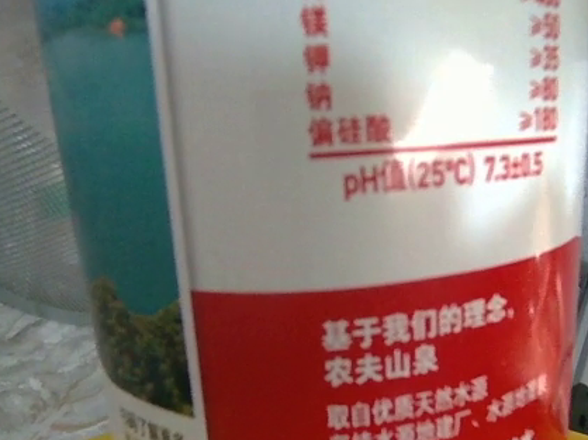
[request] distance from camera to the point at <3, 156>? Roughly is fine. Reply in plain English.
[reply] Around 24cm.
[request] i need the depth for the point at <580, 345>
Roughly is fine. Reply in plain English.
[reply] Looks like 55cm.
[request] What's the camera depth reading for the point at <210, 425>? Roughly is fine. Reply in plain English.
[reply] It's roughly 5cm from the lens.
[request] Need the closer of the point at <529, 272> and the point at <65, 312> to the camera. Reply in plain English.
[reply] That's the point at <529, 272>.
